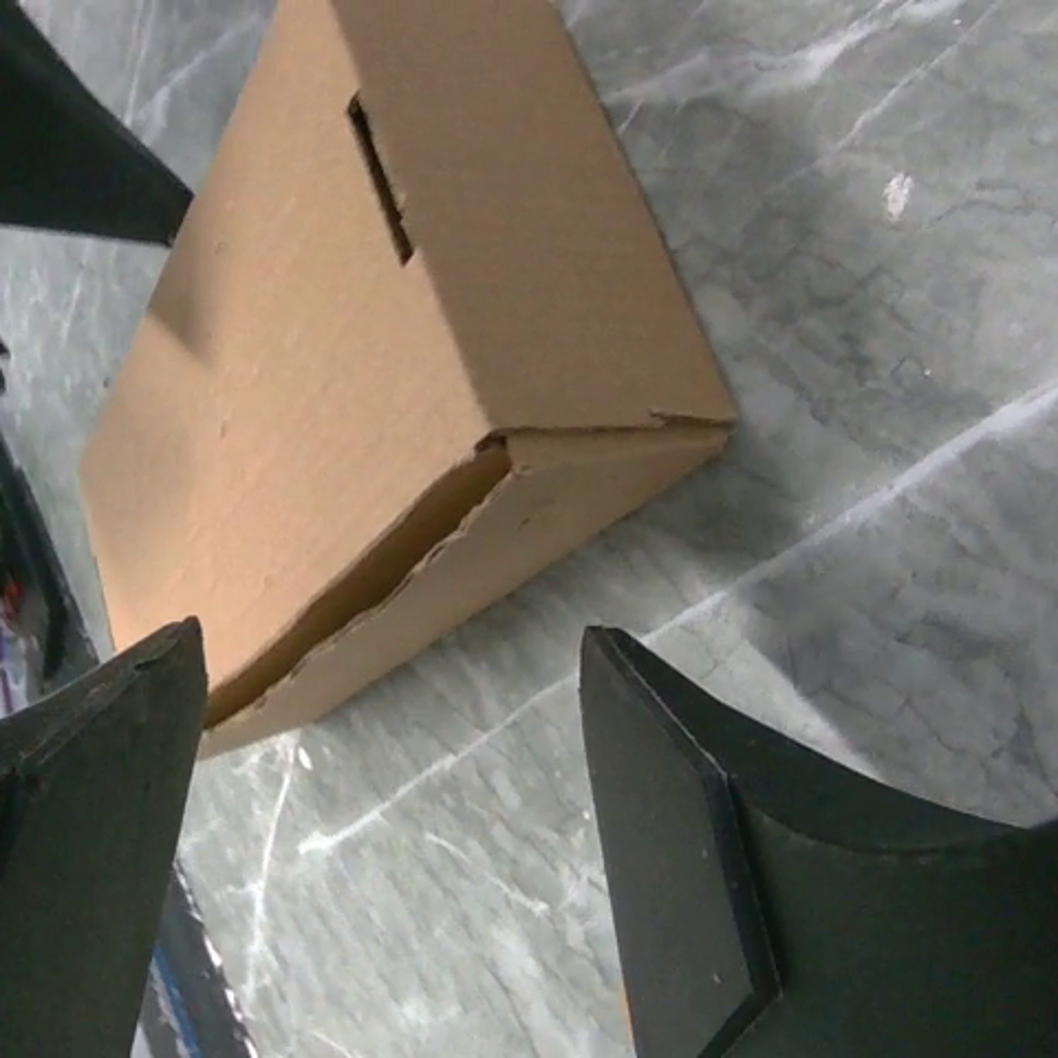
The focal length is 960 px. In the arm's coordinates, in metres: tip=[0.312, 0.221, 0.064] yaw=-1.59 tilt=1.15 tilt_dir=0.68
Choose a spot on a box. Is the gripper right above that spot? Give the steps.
Box: at (417, 391)
Where the gripper would land: (630, 608)
Error right in the image ≈ 0.008 m, ignoring height (the point only appears left of the landing spot because of the viewpoint)
Error up in the image ≈ 0.039 m
Image right, in the arm's axes = (cos(yaw), sin(yaw)) = (cos(-1.59), sin(-1.59)) = (-0.019, -1.000)
Image up, in the arm's axes = (-sin(yaw), cos(yaw)) = (1.000, -0.019)
Move = error right × image right + error up × image up = 0.008 × (-0.019, -1.000) + 0.039 × (1.000, -0.019) = (0.039, -0.009) m
Goal = tip + move = (0.312, 0.221) + (0.039, -0.009) = (0.351, 0.212) m
Distance to move = √(0.039² + (-0.009)²) = 0.040 m
Lined up (within 0.02 m)? 0.040 ≥ 0.02, so no
